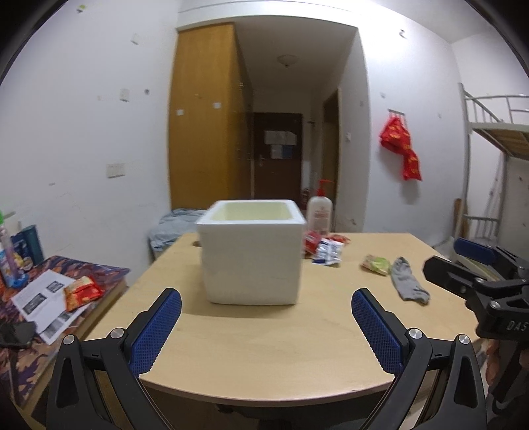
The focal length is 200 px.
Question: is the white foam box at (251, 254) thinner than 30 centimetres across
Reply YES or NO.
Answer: YES

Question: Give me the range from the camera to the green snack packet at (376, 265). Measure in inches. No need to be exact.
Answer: 18 inches

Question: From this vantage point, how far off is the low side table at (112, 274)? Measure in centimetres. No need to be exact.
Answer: 42 centimetres

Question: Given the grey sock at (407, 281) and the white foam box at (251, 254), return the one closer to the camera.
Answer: the white foam box

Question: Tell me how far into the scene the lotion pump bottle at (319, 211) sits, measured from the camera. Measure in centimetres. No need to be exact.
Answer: 63 centimetres

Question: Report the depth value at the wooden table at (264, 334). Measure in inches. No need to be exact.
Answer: 12 inches

